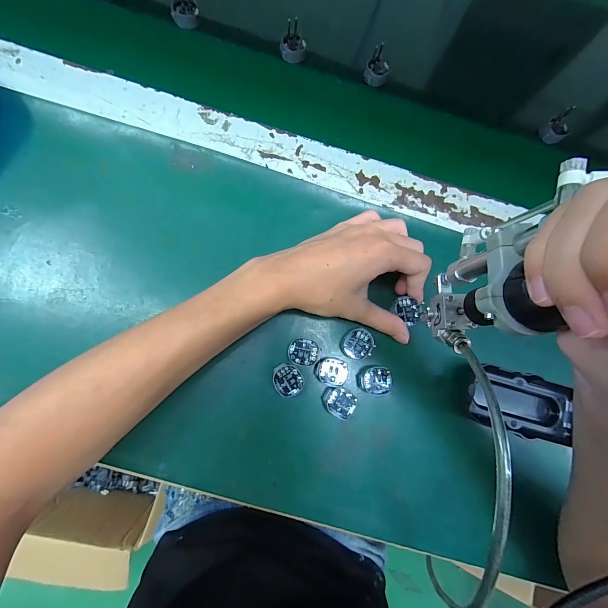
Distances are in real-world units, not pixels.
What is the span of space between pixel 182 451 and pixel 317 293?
175mm

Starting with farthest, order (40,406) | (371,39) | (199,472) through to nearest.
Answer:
(371,39) > (199,472) > (40,406)

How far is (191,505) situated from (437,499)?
33.9 cm

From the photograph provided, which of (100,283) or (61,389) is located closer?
(61,389)

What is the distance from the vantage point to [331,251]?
23.8cm

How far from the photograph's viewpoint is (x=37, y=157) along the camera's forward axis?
0.281m

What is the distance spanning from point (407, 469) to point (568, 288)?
0.759 feet

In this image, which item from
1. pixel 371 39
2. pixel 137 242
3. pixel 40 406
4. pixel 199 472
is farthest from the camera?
pixel 371 39

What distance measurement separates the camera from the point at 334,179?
30.1 cm

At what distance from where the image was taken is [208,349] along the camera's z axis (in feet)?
0.748

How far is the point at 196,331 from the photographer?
0.717 ft

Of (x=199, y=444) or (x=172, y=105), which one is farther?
(x=172, y=105)

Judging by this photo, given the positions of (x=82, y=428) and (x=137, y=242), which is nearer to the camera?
(x=82, y=428)

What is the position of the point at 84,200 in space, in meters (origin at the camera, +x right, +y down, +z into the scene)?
(-0.203, -0.096, 0.278)

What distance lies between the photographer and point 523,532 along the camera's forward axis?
27.0cm

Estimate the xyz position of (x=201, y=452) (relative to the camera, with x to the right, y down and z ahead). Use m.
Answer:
(-0.087, 0.126, 0.254)

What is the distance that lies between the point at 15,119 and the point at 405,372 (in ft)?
1.433

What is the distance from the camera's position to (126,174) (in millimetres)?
284

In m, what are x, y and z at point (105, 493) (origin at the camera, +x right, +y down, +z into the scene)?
(-0.541, 0.517, 0.816)

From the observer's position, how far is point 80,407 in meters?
0.194

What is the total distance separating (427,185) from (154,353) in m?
0.297

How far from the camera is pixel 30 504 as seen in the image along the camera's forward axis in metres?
0.188

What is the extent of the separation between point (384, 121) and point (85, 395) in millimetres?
406
